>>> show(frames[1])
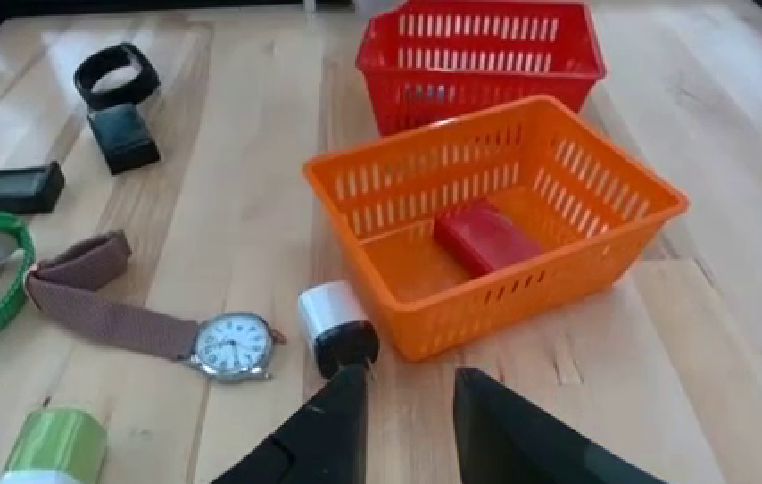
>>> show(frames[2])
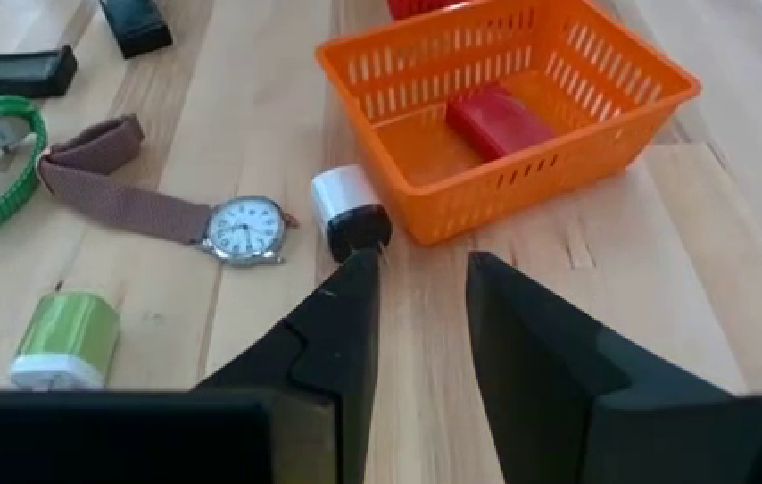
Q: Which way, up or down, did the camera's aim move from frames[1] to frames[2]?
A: Down
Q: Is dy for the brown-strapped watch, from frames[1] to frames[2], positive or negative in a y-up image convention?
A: Positive
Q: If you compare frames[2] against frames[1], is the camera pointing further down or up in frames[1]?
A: Up
